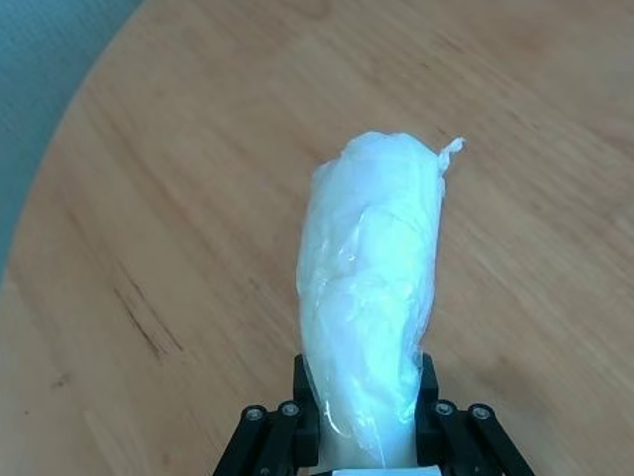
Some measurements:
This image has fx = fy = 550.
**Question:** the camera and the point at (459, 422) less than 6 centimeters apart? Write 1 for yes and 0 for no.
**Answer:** 0

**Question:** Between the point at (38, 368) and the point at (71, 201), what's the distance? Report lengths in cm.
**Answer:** My estimate is 7.7 centimeters.

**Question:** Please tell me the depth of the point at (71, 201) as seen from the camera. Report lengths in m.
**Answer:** Approximately 0.256 meters.

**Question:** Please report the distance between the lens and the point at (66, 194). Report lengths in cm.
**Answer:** Close to 25.9 centimeters.

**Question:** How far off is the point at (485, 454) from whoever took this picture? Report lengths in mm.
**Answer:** Its depth is about 131 millimeters.

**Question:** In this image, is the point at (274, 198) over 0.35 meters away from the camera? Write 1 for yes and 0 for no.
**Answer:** 0

